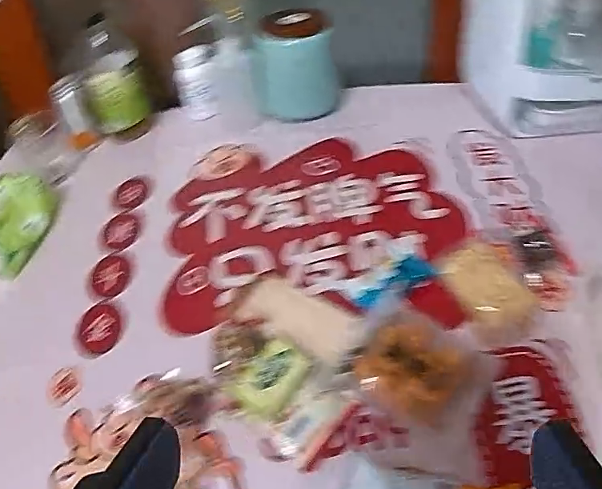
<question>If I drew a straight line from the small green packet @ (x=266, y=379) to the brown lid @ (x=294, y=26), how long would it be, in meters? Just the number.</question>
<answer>0.44</answer>
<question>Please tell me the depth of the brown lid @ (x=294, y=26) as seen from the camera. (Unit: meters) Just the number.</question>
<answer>0.59</answer>
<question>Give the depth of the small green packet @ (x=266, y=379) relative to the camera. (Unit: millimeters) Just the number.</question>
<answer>362</answer>
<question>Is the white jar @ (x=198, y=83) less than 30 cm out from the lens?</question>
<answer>no</answer>
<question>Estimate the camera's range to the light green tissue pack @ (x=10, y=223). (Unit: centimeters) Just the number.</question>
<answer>53</answer>
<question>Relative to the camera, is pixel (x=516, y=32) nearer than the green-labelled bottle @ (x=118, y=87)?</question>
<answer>yes</answer>
